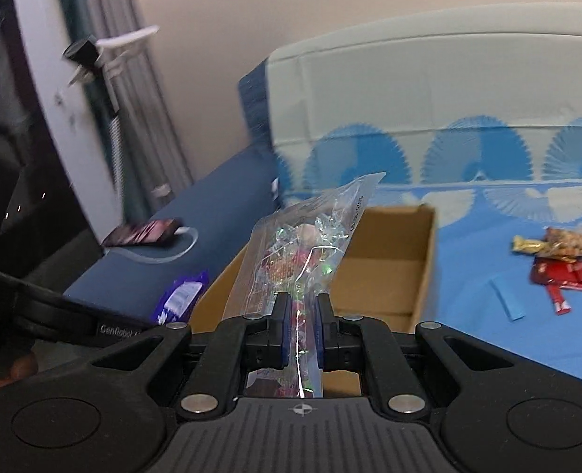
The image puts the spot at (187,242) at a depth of sixty centimetres.
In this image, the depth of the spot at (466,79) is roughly sixty-five centimetres.
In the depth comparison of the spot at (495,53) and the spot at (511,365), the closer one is the spot at (511,365).
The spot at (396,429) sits five centimetres from the camera.
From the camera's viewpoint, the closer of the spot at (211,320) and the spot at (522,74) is the spot at (211,320).
